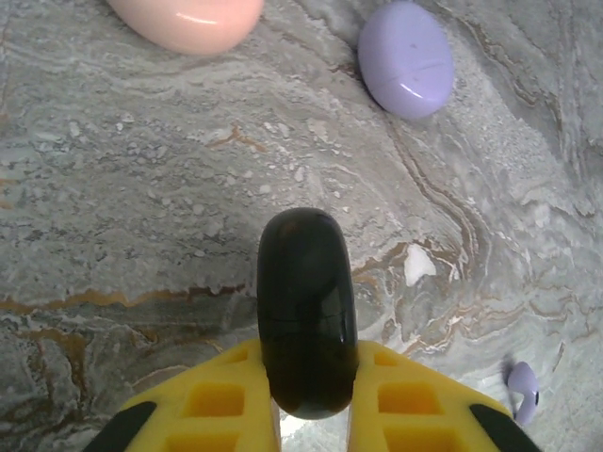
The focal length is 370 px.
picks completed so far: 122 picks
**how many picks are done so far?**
122 picks

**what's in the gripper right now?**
a glossy black rounded case

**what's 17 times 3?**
51

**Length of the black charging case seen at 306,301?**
4.5 centimetres.

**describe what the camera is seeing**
Yellow gripper fingers are at a glossy black rounded case above a grey marbled surface, with a pink rounded object and a lavender case near the top and a small lavender piece at lower right.

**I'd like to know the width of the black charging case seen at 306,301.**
1.9 centimetres.

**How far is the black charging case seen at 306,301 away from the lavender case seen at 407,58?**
12.0 centimetres.

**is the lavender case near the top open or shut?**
shut

